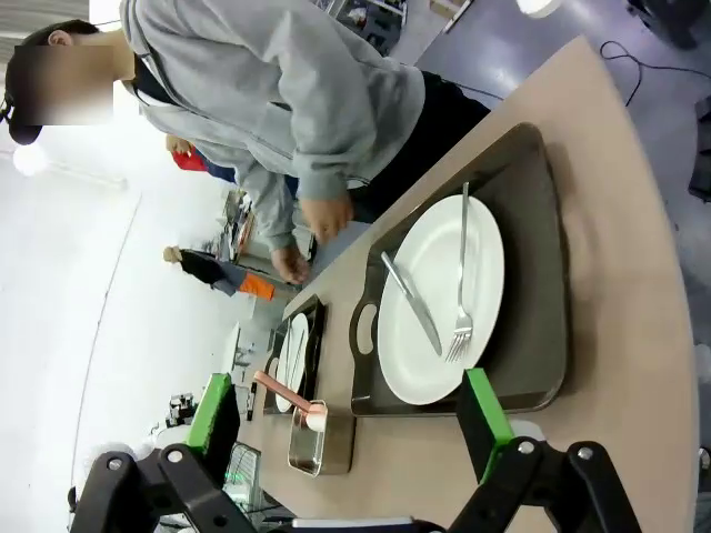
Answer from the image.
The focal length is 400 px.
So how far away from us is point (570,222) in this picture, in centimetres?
33.5 centimeters
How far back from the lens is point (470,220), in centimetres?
44.9 centimeters
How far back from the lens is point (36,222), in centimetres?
407.8 centimeters
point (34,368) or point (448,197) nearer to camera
point (448,197)
